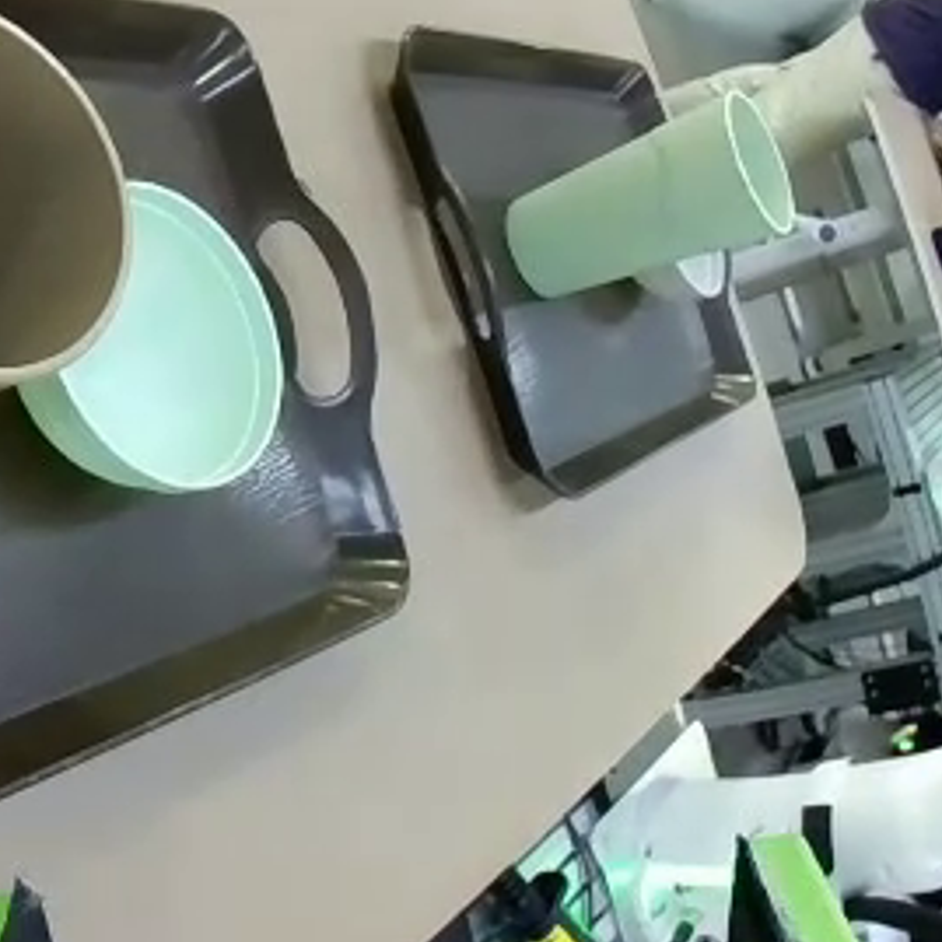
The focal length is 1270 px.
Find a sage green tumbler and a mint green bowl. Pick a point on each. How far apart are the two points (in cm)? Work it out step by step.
Sage green tumbler: pixel (702, 187), depth ≈ 67.5 cm
Mint green bowl: pixel (173, 404), depth ≈ 44.5 cm
Difference in the image plane ≈ 28.7 cm
Depth difference = 67.5 − 44.5 = 23.0 cm
Total distance = √(difference in the image plane² + depth difference²) = √(28.7² + 23.0²) = 36.8 cm
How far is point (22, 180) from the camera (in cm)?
30.0
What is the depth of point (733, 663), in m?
2.56
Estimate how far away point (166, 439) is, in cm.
43.7
